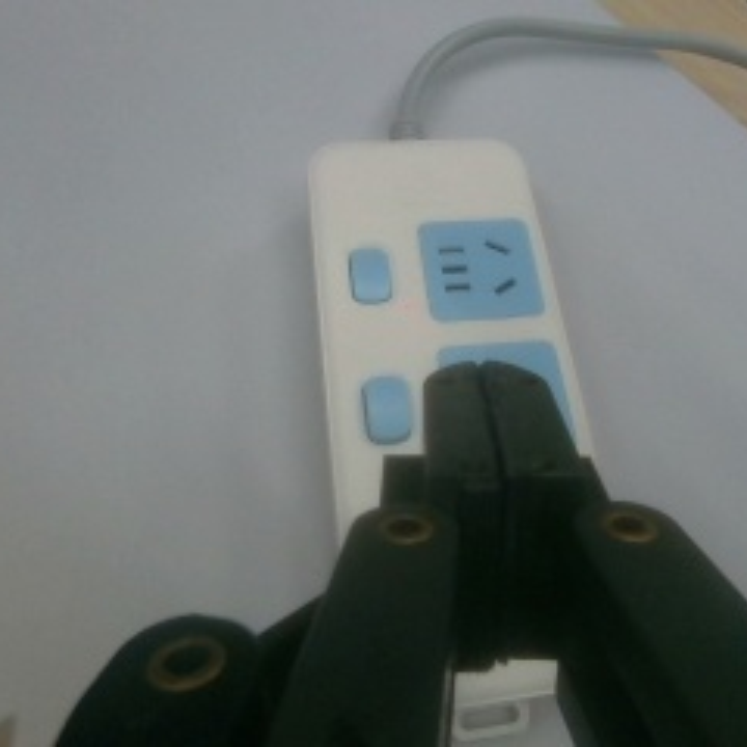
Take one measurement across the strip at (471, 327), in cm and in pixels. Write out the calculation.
Real size ≈ 7.0 cm
Endpoints: (322, 344), (560, 317)
Size in pixels = sqrt((560 - 322)^2 + (344 - 317)^2) = 240 px
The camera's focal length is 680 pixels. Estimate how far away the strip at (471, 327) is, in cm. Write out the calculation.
Depth = focal length * real size / size in pixels = 680 * 7.0 / 240 = 19.8 cm
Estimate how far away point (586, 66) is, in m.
0.285
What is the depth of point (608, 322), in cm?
23.6
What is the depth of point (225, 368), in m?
0.212
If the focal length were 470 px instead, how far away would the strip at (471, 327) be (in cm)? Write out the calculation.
Depth = focal length * real size / size in pixels = 470 * 7.0 / 240 = 13.7 cm
